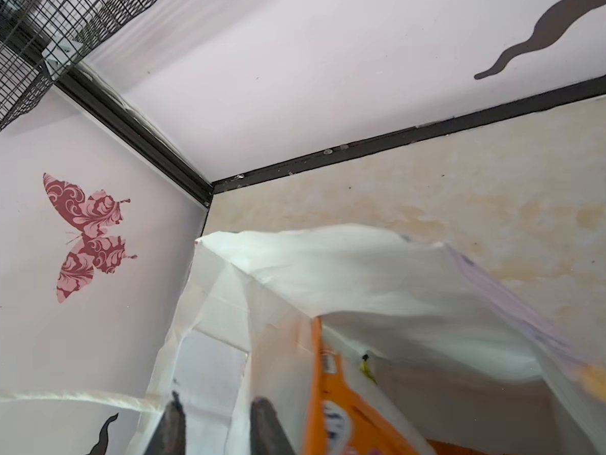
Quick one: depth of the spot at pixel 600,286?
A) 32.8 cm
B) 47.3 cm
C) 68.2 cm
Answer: A
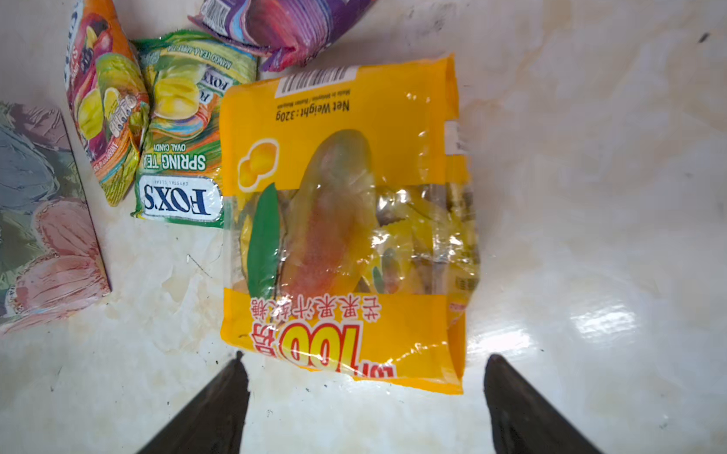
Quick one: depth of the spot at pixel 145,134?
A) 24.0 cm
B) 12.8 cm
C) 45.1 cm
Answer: A
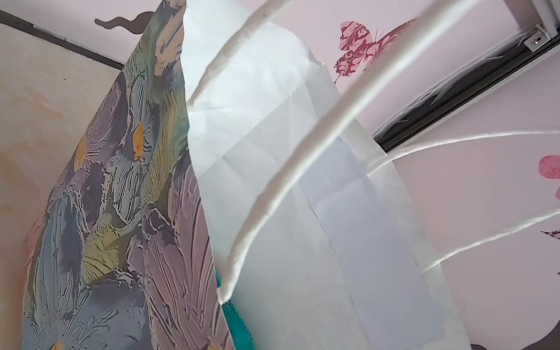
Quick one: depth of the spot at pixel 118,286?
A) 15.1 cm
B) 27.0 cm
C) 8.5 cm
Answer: A
